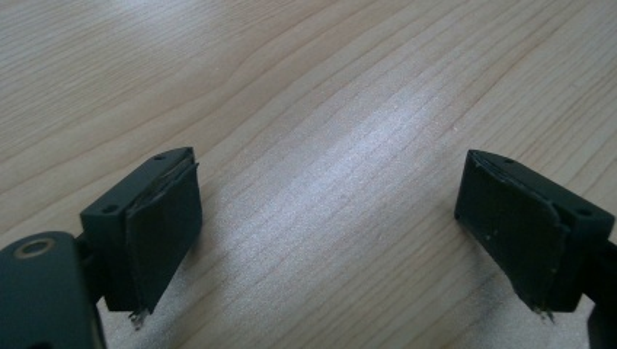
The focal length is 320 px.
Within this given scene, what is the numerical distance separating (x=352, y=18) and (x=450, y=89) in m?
0.05

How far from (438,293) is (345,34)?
0.350ft

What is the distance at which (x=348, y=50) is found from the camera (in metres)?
0.13

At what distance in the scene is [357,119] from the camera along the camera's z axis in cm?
11.8

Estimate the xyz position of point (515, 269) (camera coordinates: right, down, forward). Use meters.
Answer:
(0.049, 0.022, 0.074)

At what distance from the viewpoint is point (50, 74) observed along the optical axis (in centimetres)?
12.2

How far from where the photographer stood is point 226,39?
132 millimetres

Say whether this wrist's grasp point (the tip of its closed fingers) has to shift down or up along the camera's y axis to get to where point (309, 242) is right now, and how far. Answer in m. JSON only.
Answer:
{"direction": "down", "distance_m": 0.019}

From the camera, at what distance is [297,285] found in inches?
3.71

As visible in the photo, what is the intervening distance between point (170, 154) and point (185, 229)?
0.066 feet

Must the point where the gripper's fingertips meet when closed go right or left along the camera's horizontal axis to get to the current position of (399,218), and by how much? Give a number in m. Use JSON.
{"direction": "right", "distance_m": 0.020}

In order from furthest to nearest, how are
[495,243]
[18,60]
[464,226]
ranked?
[18,60] → [464,226] → [495,243]

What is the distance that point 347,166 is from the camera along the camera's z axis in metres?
0.11

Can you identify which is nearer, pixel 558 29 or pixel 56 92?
pixel 56 92

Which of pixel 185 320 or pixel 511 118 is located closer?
pixel 185 320

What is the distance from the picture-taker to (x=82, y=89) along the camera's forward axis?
0.393ft

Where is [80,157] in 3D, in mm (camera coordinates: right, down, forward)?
(-79, -6, 108)

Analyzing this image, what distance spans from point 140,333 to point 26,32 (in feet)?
0.43

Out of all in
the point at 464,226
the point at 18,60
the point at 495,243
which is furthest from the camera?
the point at 18,60

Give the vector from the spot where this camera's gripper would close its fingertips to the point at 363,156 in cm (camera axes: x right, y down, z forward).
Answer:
(0.9, -0.8, 0.0)

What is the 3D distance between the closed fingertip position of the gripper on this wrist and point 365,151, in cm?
1.5

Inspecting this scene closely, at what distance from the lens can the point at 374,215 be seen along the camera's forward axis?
4.07 inches

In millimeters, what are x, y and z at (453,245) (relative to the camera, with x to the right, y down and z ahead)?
(46, 22, 100)

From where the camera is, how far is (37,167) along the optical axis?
0.11 m

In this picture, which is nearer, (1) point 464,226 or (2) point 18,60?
(1) point 464,226

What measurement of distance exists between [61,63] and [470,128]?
0.530 ft

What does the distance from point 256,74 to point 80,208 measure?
0.08 m
